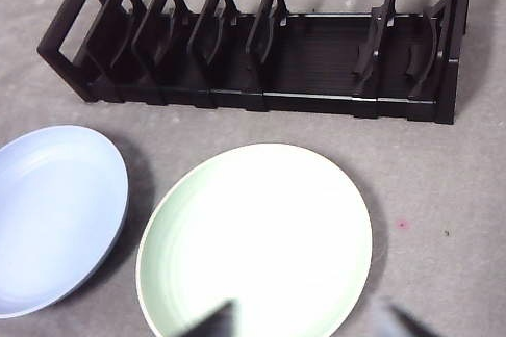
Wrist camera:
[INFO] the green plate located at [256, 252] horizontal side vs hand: left
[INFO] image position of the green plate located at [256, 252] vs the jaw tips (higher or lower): higher
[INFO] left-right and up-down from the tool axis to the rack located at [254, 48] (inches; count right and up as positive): -2.1, 2.5
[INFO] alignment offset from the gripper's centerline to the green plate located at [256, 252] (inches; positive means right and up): -2.0, -4.0
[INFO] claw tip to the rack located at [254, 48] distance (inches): 13.5
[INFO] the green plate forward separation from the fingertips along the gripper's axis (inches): 10.1
